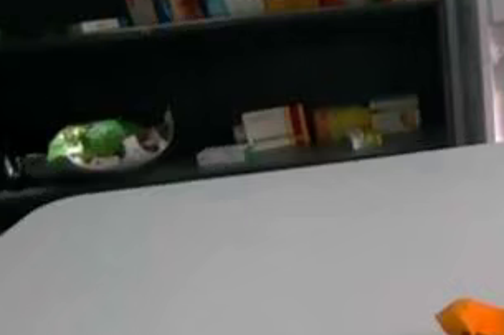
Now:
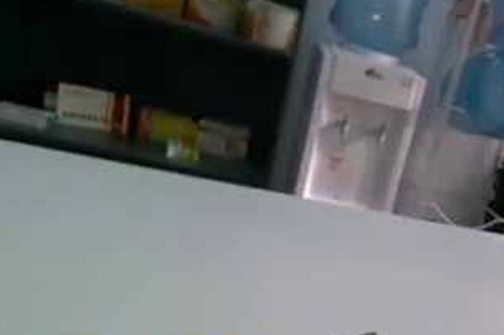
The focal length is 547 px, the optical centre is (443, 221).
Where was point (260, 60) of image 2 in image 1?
[403, 19]
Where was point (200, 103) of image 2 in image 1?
[364, 86]
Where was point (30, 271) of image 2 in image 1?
[373, 321]
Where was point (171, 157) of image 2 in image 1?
[357, 150]
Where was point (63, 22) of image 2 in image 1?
[225, 55]
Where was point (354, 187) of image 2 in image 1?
out of view
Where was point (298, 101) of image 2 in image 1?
[457, 48]
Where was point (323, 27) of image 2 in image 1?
out of view
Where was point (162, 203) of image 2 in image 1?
[444, 189]
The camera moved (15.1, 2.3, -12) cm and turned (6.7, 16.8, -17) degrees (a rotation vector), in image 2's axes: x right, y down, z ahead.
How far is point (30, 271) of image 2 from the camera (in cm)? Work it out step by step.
Match in image 1: (373, 321)
Lens distortion: too large to triangulate
Depth ≈ 36.7 cm
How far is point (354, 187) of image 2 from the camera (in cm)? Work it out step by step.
Match in image 1: out of view, so can't triangulate
Depth ≈ 163.9 cm
